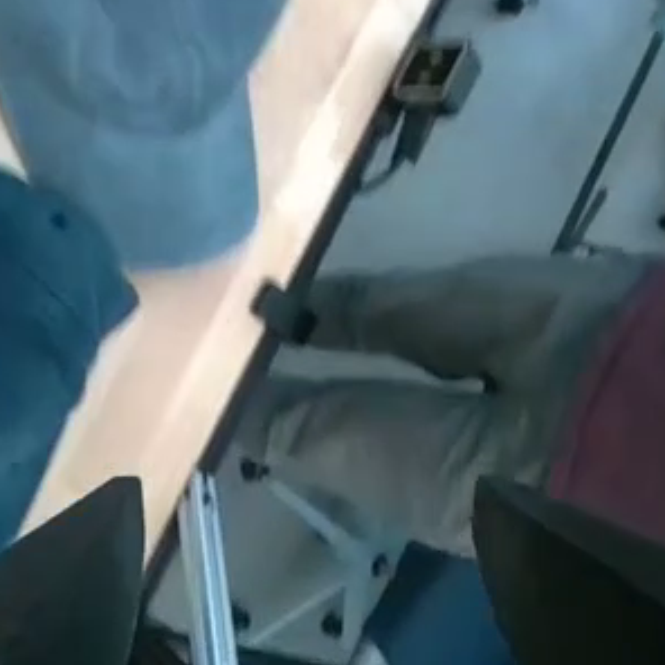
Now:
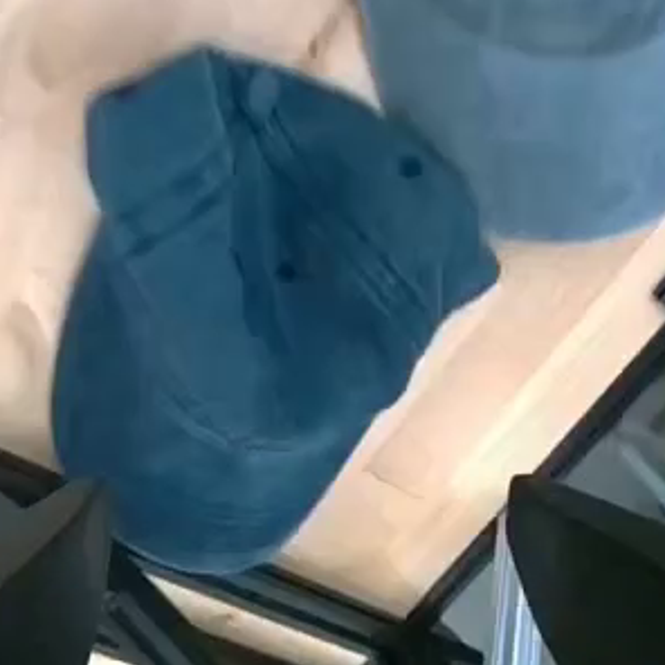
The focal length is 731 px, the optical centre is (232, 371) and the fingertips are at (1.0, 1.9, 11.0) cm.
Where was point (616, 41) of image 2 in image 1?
[184, 125]
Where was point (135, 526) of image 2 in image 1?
out of view
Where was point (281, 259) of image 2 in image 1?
out of view
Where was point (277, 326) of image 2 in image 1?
out of view
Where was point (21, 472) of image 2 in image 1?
out of view
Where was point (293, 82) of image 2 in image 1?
out of view
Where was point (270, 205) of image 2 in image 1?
out of view
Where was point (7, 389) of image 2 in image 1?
out of view
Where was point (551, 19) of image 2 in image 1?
[139, 109]
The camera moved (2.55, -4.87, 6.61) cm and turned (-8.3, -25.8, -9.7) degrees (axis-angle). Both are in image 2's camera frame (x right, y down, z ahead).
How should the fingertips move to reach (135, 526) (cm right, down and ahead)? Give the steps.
Match in image 1: out of view, so can't triangulate
Depth: about 30.5 cm
Right of the camera = (x - centre x) * depth / focal length = (135 - 232) * 30.5 / 731 = -4.0 cm
Down from the camera = (y - centre y) * depth / focal length = (526 - 371) * 30.5 / 731 = 6.5 cm
Offset = (right, down, depth) - fingertips = (-4.0, 6.5, 30.5) - (1.0, 1.9, 11.0) = (-5.0, 4.6, 19.5) cm
Would the fingertips close on that exact spot? no
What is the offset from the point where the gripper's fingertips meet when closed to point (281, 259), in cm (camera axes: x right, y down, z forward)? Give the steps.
Match in image 1: out of view, so can't triangulate
Depth: about 27.1 cm
Right of the camera = (x - centre x) * depth / focal length = (281 - 232) * 27.1 / 731 = 1.8 cm
Down from the camera = (y - centre y) * depth / focal length = (259 - 371) * 27.1 / 731 = -4.2 cm
Offset = (right, down, depth) - fingertips = (1.8, -4.2, 27.1) - (1.0, 1.9, 11.0) = (0.8, -6.1, 16.1) cm
Would the fingertips close on that exact spot? no
